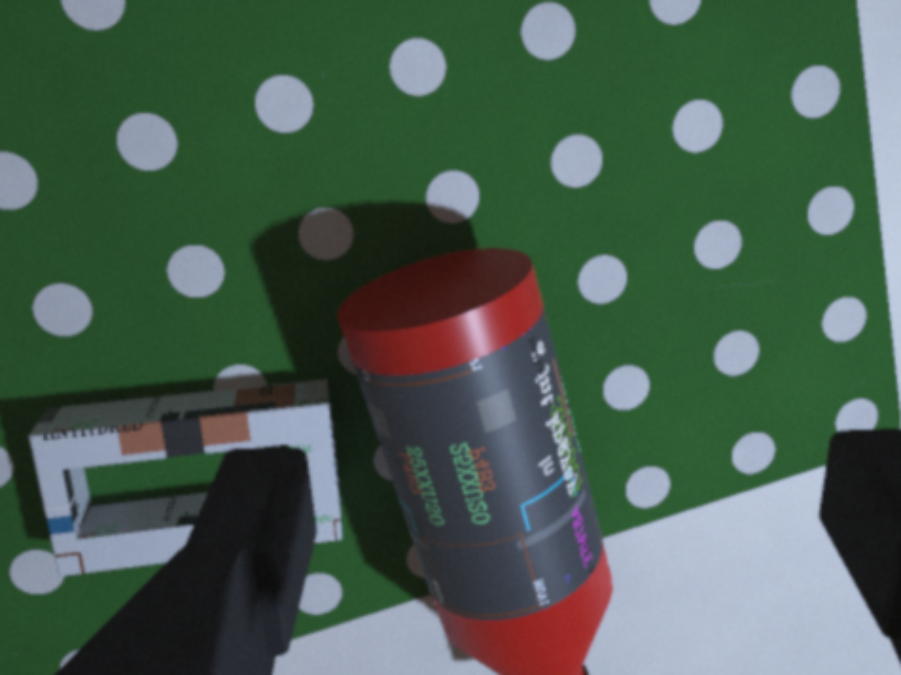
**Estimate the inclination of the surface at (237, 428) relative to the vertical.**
90°

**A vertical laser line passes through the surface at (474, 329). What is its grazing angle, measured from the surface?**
79°

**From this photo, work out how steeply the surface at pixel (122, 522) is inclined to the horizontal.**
90°

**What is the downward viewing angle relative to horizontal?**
68°

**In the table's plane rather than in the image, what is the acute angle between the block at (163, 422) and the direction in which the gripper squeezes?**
0°

